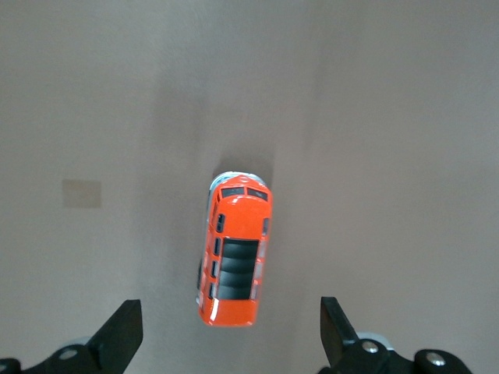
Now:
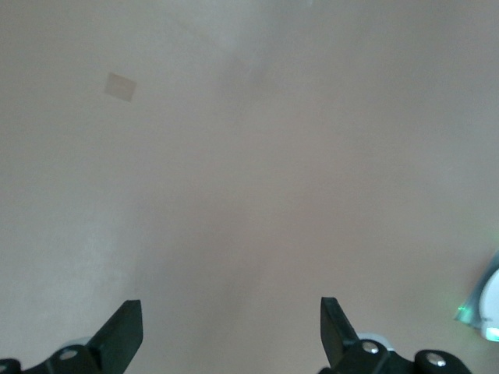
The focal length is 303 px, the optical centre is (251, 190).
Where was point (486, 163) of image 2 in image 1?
out of view
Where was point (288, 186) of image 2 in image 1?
[336, 246]
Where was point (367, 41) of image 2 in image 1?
[396, 22]
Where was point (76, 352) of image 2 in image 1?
on the gripper
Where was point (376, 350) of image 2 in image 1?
on the gripper
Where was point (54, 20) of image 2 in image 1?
out of view
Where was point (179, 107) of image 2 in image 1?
[165, 194]
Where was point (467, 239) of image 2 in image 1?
out of view
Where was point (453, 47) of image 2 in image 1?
out of view
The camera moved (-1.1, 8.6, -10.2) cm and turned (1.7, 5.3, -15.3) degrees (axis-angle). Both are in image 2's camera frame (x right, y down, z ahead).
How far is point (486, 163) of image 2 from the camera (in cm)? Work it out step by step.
In image 1: out of view, so can't triangulate
Depth by eye ≈ 47.2 cm
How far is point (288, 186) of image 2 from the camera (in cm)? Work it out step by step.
In image 1: (336, 246)
Lens distortion: small
With the camera's turn undone = (336, 246) rotated by (-1.7, -5.3, 15.3) degrees = (289, 271)
Parallax in y = 271 − 186 = 85 px
Pixels from centre = 271 − 190 = 81 px
Depth = (focal length × move down − pixels from centre × move ahead) / parallax = (303 × 8.6 − 81 × (-10.2)) / 85 = (2605.8 − (-826.2)) / 85 = 3432 / 85 = 40.4 cm
